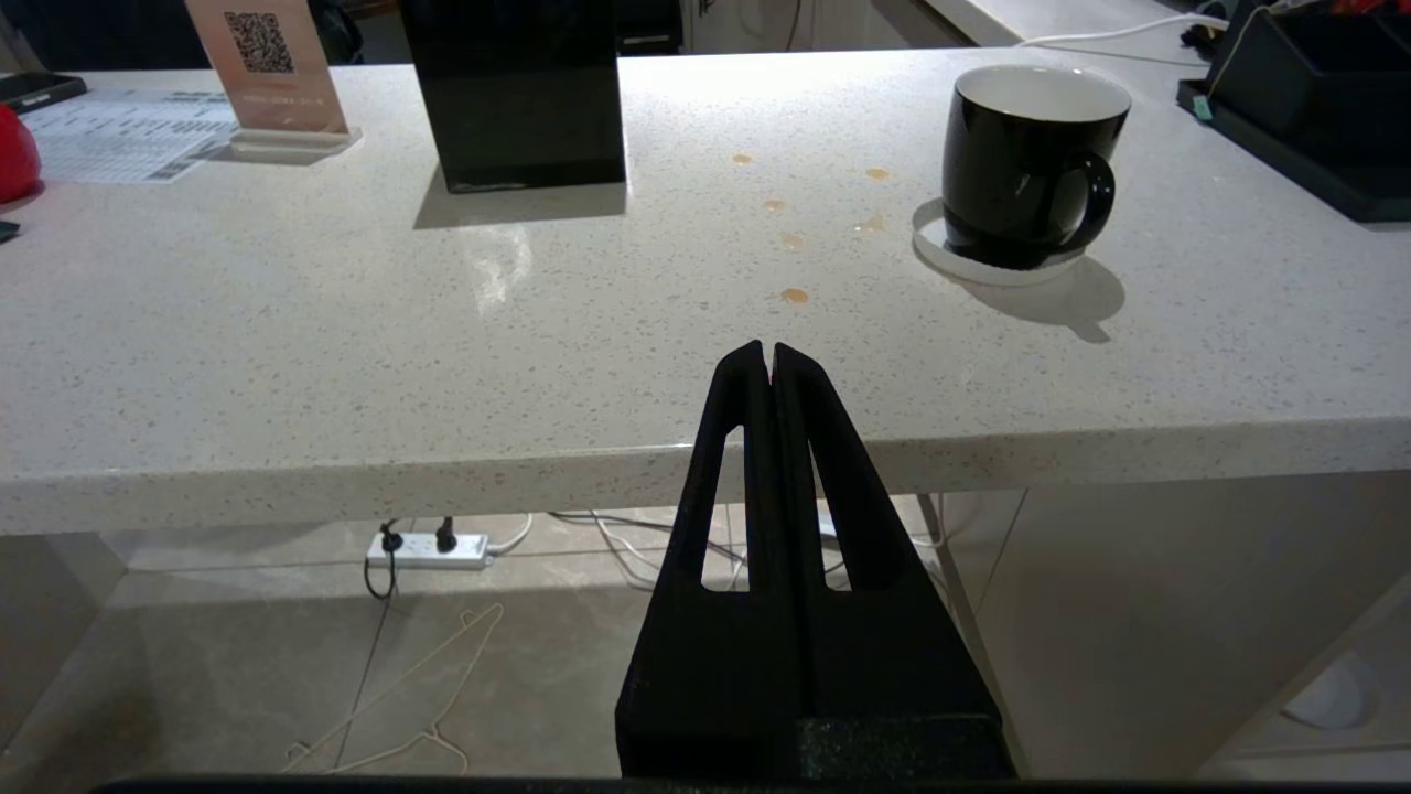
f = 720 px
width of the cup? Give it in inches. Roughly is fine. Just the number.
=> 4
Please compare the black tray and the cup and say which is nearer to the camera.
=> cup
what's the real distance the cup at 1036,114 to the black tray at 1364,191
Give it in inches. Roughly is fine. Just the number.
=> 11
